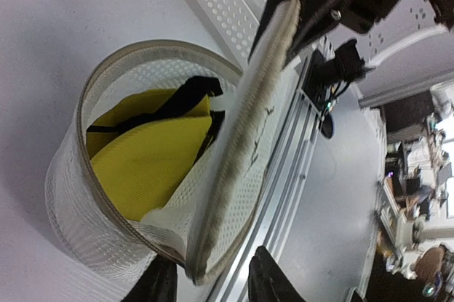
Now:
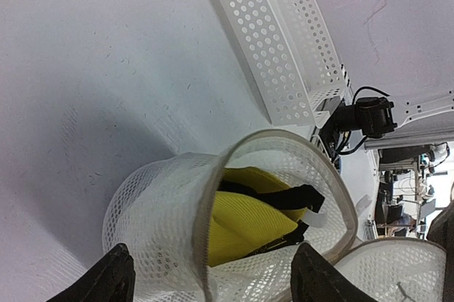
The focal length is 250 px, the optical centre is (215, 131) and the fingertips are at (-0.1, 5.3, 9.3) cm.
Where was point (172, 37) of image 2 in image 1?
[140, 9]
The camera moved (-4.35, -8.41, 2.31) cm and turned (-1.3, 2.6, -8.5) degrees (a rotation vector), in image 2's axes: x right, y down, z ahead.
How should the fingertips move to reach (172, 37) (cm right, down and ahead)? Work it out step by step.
Match in image 1: (140, 9)
Lens distortion: too large to triangulate
Depth by eye: about 29.1 cm
Right of the camera: about -5.3 cm
Down from the camera: about -11.7 cm
From the fingertips = (right, down, depth) - fingertips = (-5.3, -11.7, 29.1) - (-0.1, 5.3, 9.3) = (-5.2, -17.0, 19.8) cm
Is that point where the fingertips would close? no
